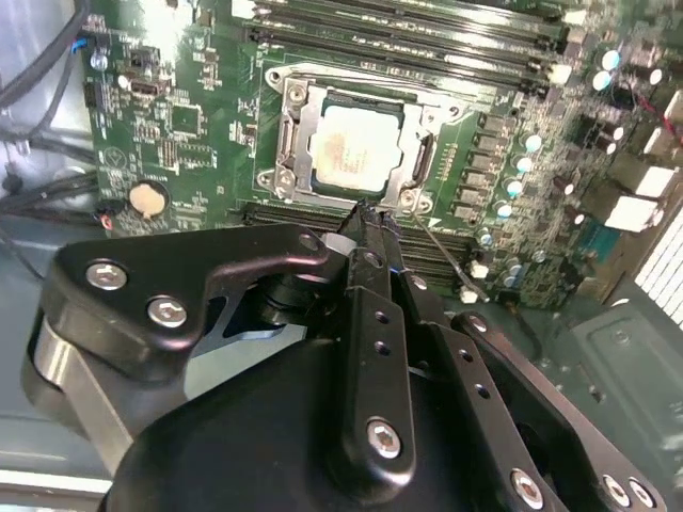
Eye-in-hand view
1. Give a pixel on the green motherboard, and its distance along the optical axis in inches.
(180, 139), 9.0 inches
